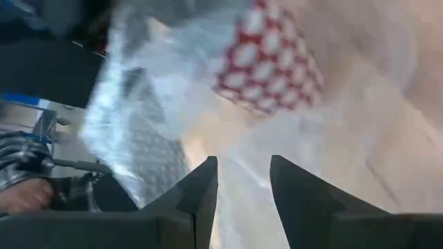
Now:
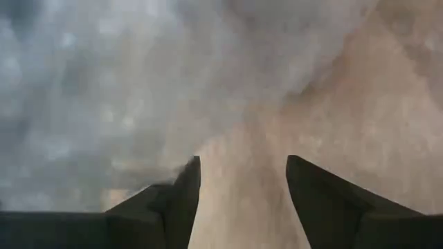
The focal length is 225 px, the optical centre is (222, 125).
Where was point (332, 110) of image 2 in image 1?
[331, 112]
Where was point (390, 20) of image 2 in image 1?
[354, 42]
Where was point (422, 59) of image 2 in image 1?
[381, 62]
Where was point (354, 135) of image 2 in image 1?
[350, 125]
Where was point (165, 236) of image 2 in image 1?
on the gripper
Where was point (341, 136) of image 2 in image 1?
[341, 128]
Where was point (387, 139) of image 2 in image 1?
[373, 122]
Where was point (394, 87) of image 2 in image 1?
[368, 86]
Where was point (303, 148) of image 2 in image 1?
[318, 143]
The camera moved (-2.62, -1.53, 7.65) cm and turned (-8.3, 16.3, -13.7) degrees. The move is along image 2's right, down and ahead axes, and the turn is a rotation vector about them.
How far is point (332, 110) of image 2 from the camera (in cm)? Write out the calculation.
In image 1: (331, 112)
Lens distortion: small
With the camera's turn undone = (331, 112) rotated by (8.3, -16.3, 13.7) degrees = (265, 99)
Shift in x = 265 - 332 = -67 px
Pixels from centre = 265 - 222 = 43 px
Depth = (focal length × move right - pixels from centre × move ahead) / shift = (225 × (-2.62) - 43 × 7.65) / (-67) = (-589.5 - 328.95) / (-67) = -918.45 / (-67) = 13.7 cm
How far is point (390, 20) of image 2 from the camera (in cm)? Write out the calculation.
In image 1: (354, 42)
Lens distortion: small
With the camera's turn undone = (354, 42) rotated by (8.3, -16.3, 13.7) degrees = (301, 41)
Shift in x = 301 - 390 = -89 px
Pixels from centre = 301 - 222 = 79 px
Depth = (focal length × move right - pixels from centre × move ahead) / shift = (225 × (-2.62) - 79 × 7.65) / (-89) = (-589.5 - 604.35) / (-89) = -1193.85 / (-89) = 13.4 cm
